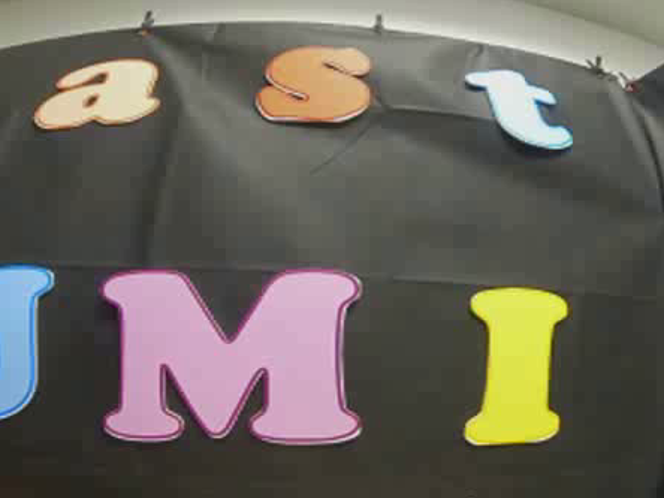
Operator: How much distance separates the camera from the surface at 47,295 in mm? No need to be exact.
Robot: Looks like 602 mm.
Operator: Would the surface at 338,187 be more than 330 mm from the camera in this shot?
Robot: Yes.
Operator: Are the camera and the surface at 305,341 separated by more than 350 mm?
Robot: Yes.
